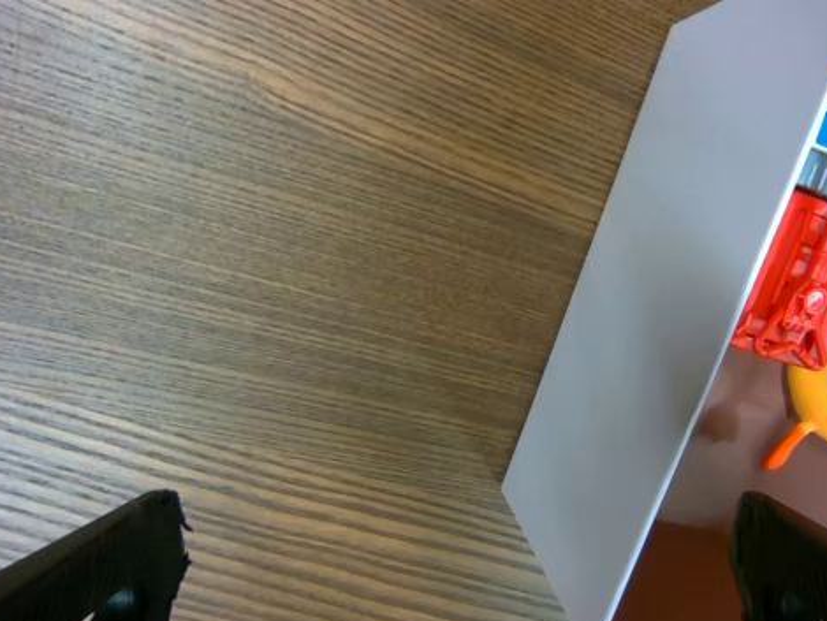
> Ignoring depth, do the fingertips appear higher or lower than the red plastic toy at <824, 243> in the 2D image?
lower
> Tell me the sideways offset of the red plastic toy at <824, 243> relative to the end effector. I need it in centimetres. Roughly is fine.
right: 10 cm
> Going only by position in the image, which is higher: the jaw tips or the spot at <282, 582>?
the jaw tips
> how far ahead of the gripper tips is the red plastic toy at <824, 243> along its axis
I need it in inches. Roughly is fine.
approx. 3 in
